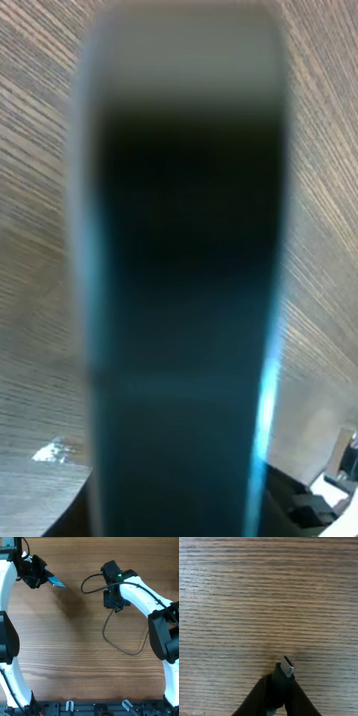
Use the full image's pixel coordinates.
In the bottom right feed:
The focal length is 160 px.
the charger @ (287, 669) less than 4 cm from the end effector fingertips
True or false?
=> true
